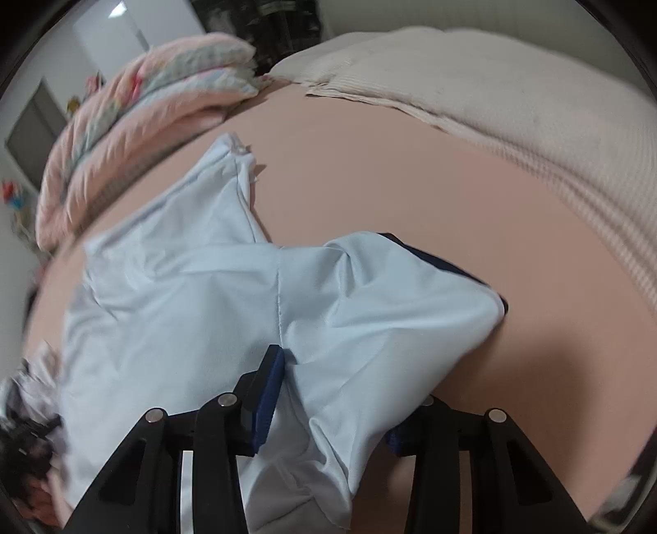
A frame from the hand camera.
I need the actual distance from point (487, 131) to the beige ribbed blanket @ (492, 103), not the on-screen one. A rough figure will do. Don't use digits. Three centimetres
what's the real distance point (534, 288) to point (499, 390)
A rough figure will do. Don't use digits. Six centimetres
The beige ribbed blanket @ (492, 103) is how far from the camera? A rough figure will do. Don't use digits. Sixteen centimetres
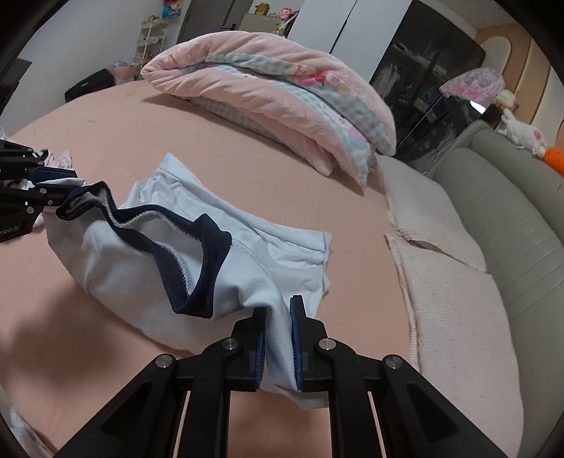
I need the actual distance from point (195, 296) to point (251, 200), not the on-screen one. A rough figure will do. Don't use digits. Thirty-four centimetres
what's the real distance point (356, 75) to the folded pink quilt @ (282, 95)
A rough figure will do. Don't use digits. Twenty-three centimetres
The folded pink quilt @ (282, 95) is how far from the camera? A rough figure will do. Don't use digits. Forty-eight centimetres
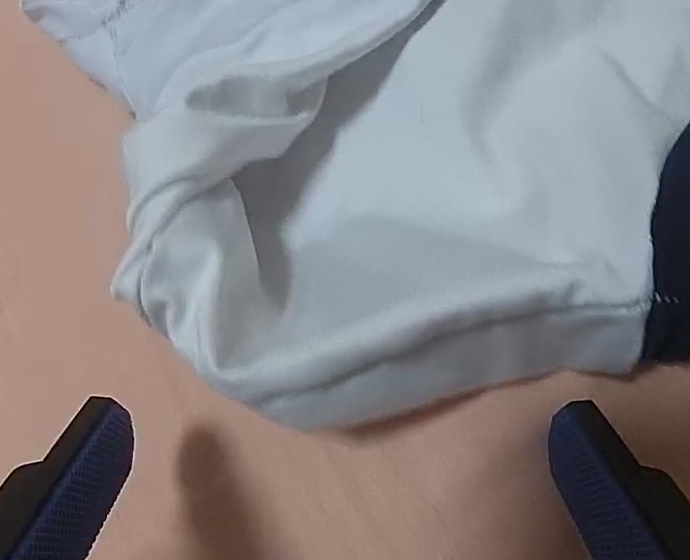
I need the actual distance from point (546, 12) to point (204, 462), not the on-screen one. A rough figure will do. Don't use digits. Fourteen centimetres
what's the real distance point (642, 214) to point (484, 7)
A rough figure will do. Don't use digits. Six centimetres
Point (204, 462) is how far from the camera? A rough figure will do. Don't use digits. Thirteen centimetres
